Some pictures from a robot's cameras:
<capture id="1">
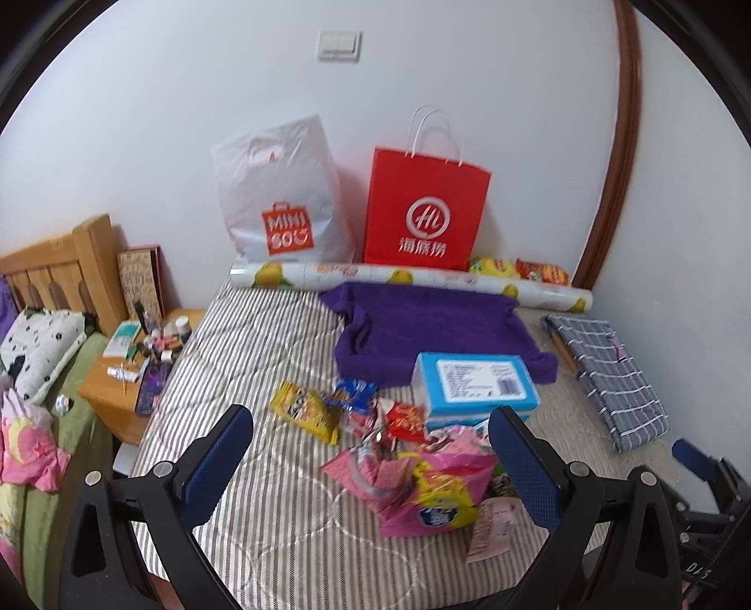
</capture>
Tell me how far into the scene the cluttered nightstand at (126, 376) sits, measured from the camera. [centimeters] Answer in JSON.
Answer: {"value_cm": 49.8}
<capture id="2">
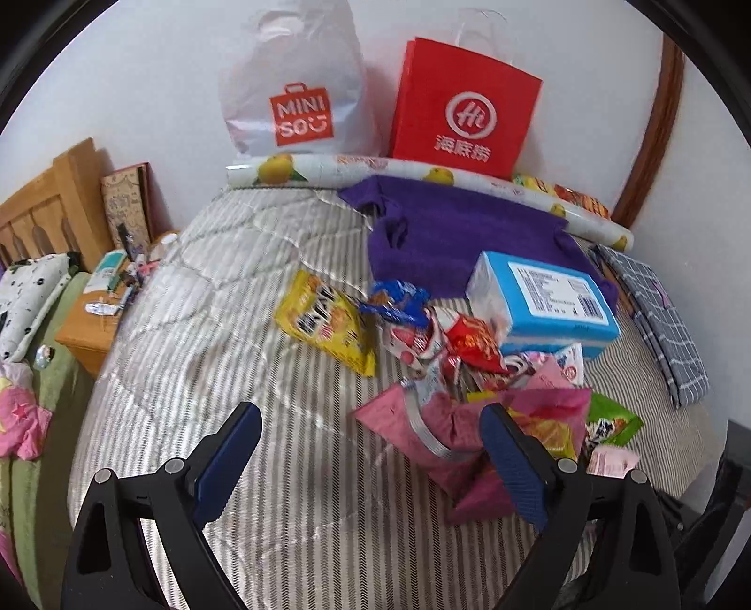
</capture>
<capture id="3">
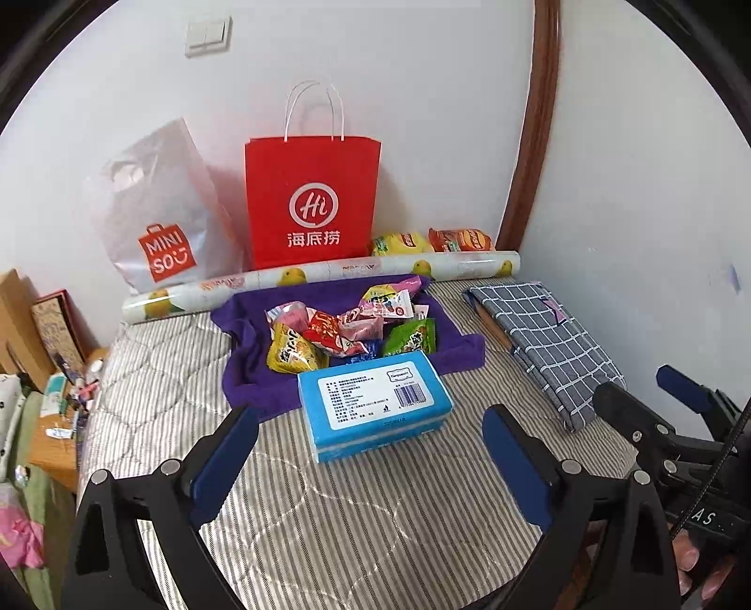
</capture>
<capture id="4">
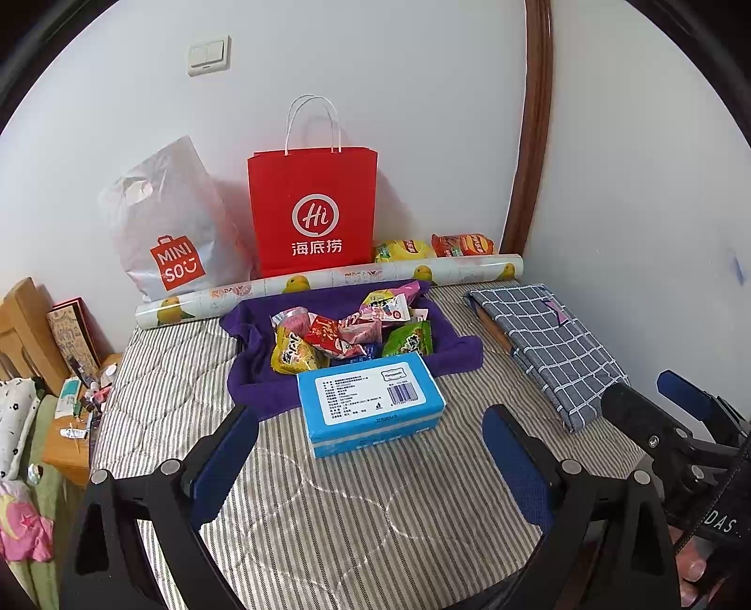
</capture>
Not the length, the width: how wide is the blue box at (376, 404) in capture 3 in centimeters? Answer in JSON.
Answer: {"value_cm": 9.7}
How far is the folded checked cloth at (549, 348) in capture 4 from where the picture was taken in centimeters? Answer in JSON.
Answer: {"value_cm": 44.3}
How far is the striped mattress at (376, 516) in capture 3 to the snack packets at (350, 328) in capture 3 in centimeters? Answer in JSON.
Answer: {"value_cm": 25.0}
